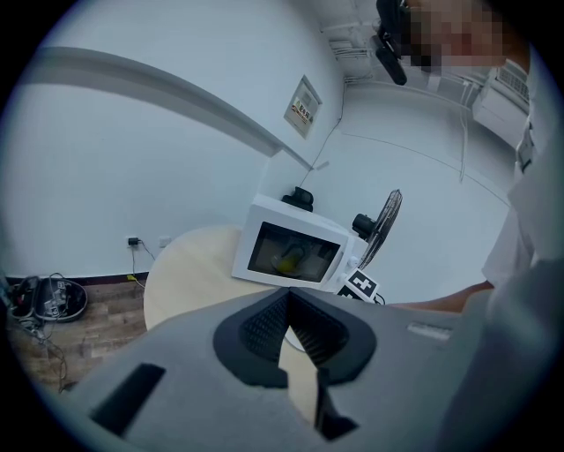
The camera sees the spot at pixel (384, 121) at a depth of 1226 millimetres.
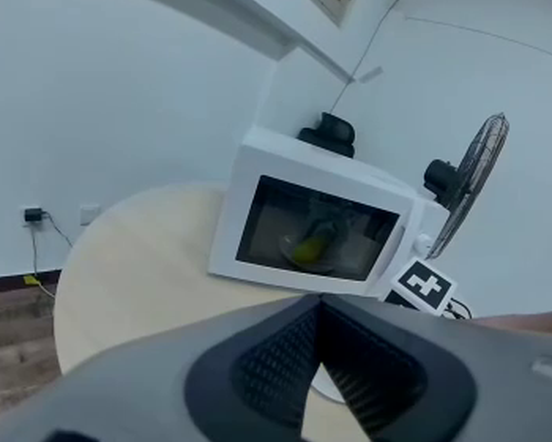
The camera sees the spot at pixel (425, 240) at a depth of 427 millimetres.
